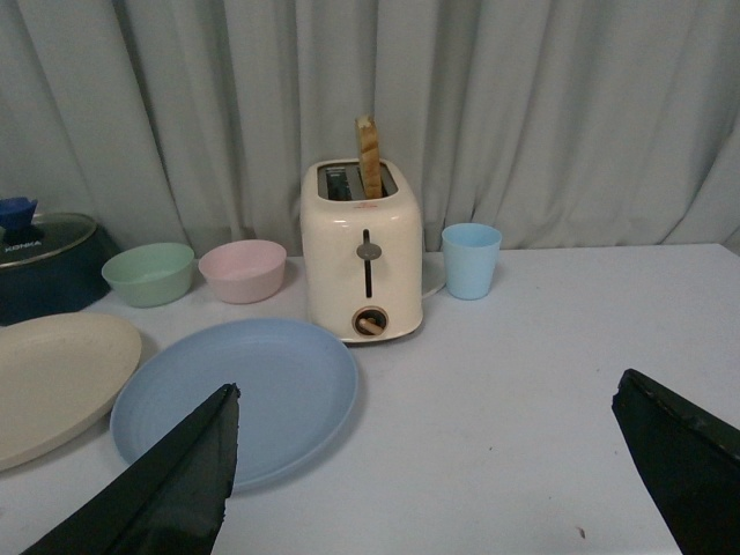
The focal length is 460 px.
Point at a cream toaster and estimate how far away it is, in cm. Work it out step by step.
Position in the image: (363, 245)
Opposite edges: (304, 253), (422, 246)
Size in pixels = √((422 - 304)² + (253 - 246)²) = 118 px
Real size ≈ 12.7 cm
Distance from the camera = focal length × real size / size in pixels = 460 × 12.7 / 118 = 49.5 cm
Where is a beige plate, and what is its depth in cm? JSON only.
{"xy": [65, 363], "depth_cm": 51.4}
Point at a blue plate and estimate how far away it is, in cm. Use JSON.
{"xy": [294, 372], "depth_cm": 49.1}
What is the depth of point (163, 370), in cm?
47.9
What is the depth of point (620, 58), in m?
0.56
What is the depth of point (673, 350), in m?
0.52
